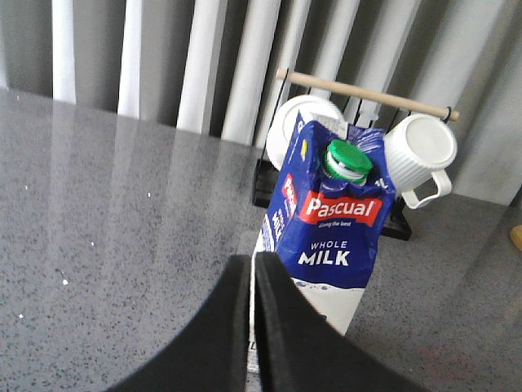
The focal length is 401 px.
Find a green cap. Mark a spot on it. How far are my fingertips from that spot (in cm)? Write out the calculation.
Where the fingertips would meet: pixel (259, 293), depth ≈ 11.6 cm
Green cap: pixel (347, 160), depth ≈ 24.2 cm
Forward = object depth − fingertip depth = 24.2 − 11.6 = 12.6 cm
Right of the fingertips ≈ 5.2 cm
Down from the fingertips ≈ -4.4 cm
Total distance = √(forward² + right² + down²) = √(12.6² + 5.2² + (-4.4)²) = 14.3 cm
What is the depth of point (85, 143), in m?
0.591
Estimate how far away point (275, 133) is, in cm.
48.0
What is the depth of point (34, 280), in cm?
35.3
